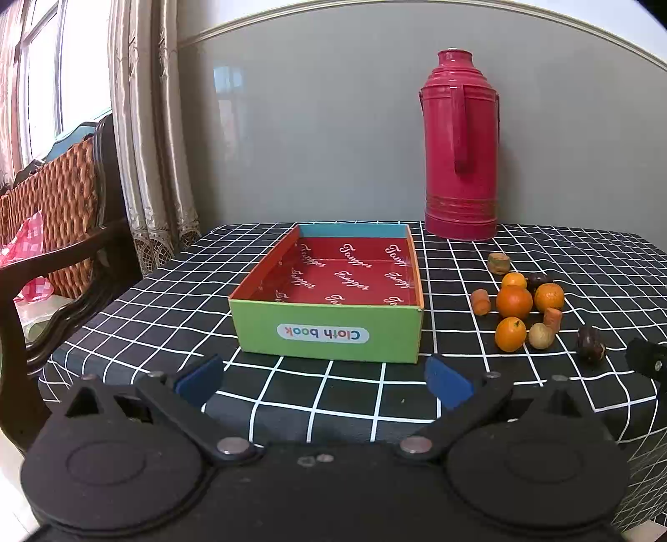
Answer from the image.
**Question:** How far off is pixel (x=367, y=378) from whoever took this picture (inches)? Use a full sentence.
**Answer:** Pixel (x=367, y=378) appears at a camera distance of 9.6 in.

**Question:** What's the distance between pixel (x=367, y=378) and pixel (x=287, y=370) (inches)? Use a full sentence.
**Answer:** Taking depth into account, pixel (x=367, y=378) and pixel (x=287, y=370) are 2.7 in apart.

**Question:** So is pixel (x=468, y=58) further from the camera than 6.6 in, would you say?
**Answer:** yes

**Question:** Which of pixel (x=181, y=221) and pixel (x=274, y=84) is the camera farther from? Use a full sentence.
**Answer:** Out of pixel (x=181, y=221) and pixel (x=274, y=84), the one further from the camera is pixel (x=181, y=221).

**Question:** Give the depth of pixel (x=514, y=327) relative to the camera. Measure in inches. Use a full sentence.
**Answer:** Pixel (x=514, y=327) has a depth from the camera of 9.3 in.

